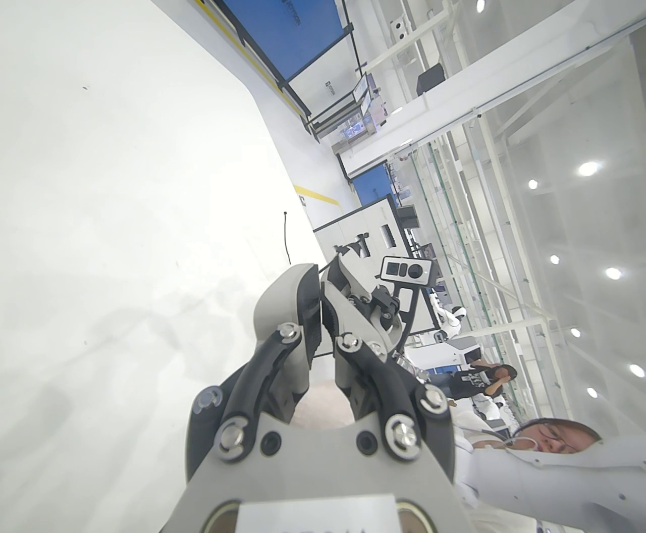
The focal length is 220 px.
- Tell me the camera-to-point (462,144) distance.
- about 11.7 feet
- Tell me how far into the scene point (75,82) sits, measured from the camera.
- about 0.6 feet
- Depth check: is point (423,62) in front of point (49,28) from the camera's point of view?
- no
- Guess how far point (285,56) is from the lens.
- about 6.2 feet
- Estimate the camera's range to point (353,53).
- about 6.6 feet
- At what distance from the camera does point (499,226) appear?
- about 11.6 feet
